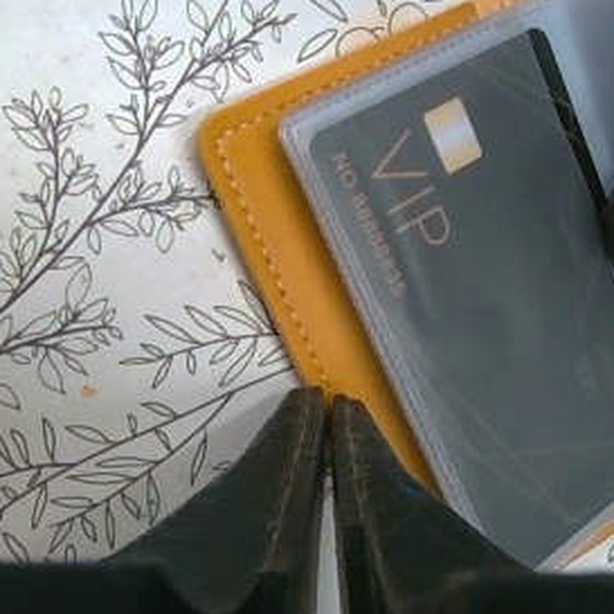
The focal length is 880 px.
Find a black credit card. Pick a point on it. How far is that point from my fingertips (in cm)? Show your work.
Where the fingertips would meet: pixel (325, 416), depth ≈ 14.9 cm
Black credit card: pixel (455, 194), depth ≈ 15.3 cm
Forward = object depth - fingertip depth = 15.3 - 14.9 = 0.4 cm
Right of the fingertips ≈ 2.3 cm
Down from the fingertips ≈ -3.8 cm
Distance = sqrt(forward^2 + right^2 + down^2) = sqrt(0.4^2 + 2.3^2 + (-3.8)^2) = 4.5 cm
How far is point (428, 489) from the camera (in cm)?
10.0
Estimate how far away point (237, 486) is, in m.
0.100
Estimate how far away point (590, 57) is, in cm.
16.2
